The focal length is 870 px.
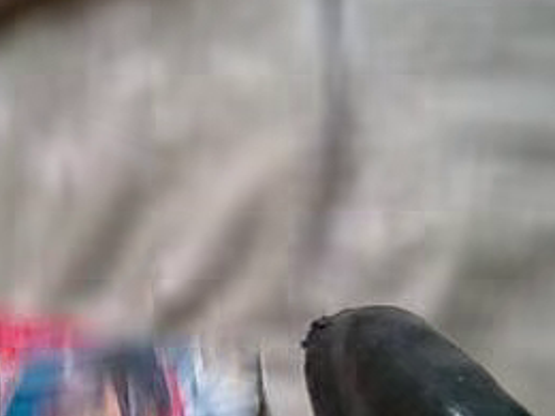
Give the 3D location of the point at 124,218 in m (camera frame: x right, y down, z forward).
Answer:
(-0.056, 0.004, 0.304)

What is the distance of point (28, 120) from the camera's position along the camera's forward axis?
334mm

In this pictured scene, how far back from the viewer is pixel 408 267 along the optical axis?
0.958 ft

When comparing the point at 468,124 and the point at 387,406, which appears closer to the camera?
the point at 387,406

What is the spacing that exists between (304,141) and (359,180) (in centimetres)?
2.7

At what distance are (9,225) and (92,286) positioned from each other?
1.73 inches

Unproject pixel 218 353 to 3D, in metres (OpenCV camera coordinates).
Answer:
(-0.019, 0.046, 0.266)

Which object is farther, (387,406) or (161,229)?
(161,229)

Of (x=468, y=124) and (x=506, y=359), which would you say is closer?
(x=506, y=359)

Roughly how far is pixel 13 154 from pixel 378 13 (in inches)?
6.36

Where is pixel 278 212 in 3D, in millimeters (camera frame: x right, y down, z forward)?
(-1, 2, 306)

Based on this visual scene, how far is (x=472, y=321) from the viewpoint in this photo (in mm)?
280

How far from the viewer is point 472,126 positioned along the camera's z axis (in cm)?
33.3

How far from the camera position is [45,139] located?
0.328 m

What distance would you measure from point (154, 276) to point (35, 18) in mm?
150

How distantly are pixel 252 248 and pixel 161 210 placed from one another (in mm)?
37

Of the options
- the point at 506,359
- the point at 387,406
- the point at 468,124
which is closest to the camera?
the point at 387,406

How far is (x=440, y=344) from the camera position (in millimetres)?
87

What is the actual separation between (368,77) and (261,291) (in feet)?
0.356

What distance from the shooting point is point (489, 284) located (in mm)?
289

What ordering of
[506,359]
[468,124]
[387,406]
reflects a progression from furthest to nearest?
[468,124] > [506,359] > [387,406]

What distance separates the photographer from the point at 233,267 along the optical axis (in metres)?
0.291

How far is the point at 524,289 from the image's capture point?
0.288 meters
